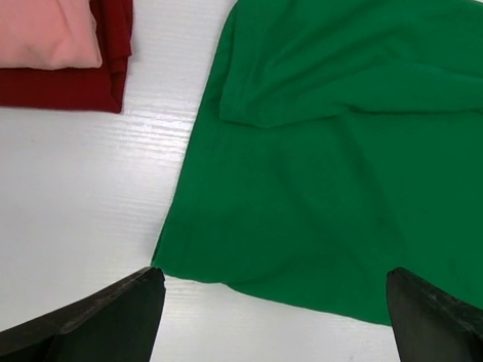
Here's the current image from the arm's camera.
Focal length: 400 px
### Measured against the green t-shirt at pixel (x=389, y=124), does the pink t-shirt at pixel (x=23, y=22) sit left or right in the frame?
Left

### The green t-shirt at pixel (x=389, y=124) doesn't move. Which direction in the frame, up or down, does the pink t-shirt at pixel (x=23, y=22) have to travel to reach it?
Down

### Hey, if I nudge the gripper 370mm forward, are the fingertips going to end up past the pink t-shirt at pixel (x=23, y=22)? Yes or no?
Yes

